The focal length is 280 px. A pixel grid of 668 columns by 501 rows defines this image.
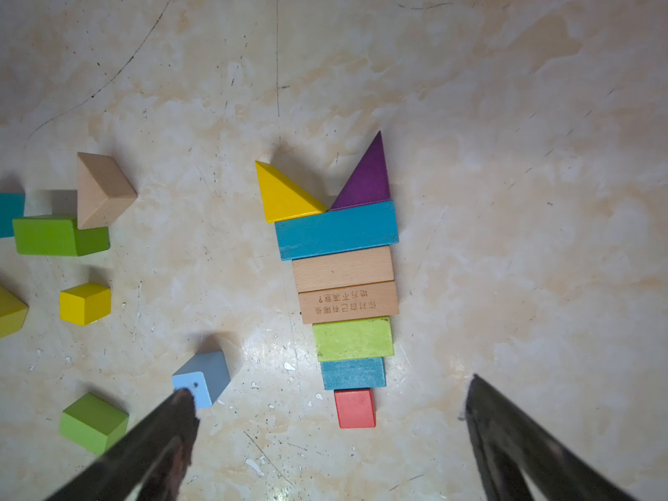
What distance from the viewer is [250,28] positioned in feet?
0.681

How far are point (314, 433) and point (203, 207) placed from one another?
0.210 m

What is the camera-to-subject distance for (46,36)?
0.233m

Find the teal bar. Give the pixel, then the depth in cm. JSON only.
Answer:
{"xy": [337, 230], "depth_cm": 20.7}

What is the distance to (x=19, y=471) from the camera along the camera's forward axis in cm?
32.4

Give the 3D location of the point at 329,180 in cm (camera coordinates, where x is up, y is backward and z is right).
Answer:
(5.1, -21.7, -0.4)

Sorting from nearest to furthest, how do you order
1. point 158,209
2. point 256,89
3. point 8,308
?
1. point 256,89
2. point 158,209
3. point 8,308

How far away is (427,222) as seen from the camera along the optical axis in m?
0.212

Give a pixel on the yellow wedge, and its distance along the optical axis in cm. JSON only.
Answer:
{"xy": [284, 195], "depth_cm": 19.4}

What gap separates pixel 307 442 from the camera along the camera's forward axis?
0.260m

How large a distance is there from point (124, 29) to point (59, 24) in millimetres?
63

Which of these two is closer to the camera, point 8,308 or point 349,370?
point 349,370

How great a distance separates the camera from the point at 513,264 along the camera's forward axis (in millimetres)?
208

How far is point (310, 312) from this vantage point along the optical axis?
0.222m

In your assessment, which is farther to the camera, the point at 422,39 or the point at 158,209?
the point at 158,209

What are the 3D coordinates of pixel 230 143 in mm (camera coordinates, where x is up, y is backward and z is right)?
(81, -224, -84)

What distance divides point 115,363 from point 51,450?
0.142 metres

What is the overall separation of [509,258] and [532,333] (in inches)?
2.24

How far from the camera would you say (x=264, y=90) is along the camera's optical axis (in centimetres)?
21.3
